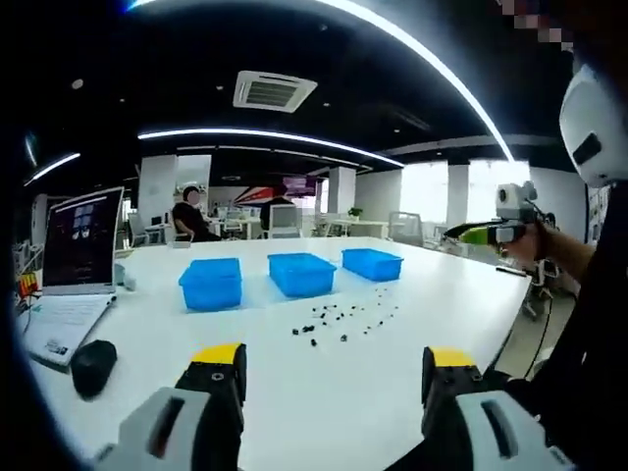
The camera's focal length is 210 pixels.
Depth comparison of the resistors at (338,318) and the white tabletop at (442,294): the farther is the white tabletop.
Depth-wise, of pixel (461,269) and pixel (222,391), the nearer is pixel (222,391).
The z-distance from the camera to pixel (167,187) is 368 cm.
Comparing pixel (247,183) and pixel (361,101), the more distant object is pixel (247,183).
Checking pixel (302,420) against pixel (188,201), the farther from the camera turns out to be pixel (188,201).
